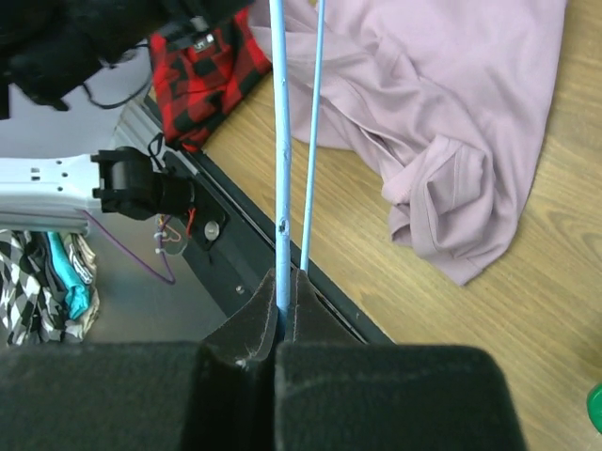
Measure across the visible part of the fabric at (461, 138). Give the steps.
Real span ≈ 22.2 cm
Opposite edges: (319, 131), (541, 143)
Apparent span = sqrt((541 - 319)^2 + (143 - 131)^2) = 222 px
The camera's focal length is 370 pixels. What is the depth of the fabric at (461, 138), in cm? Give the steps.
Depth = focal length * real span / apparent span = 370 * 22.2 / 222 = 37.0 cm
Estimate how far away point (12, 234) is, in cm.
77.0
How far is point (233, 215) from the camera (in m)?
0.534
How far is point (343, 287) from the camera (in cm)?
42.2
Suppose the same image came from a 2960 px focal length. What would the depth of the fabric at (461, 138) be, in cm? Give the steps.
Depth = focal length * real span / apparent span = 2960 * 22.2 / 222 = 296.0 cm
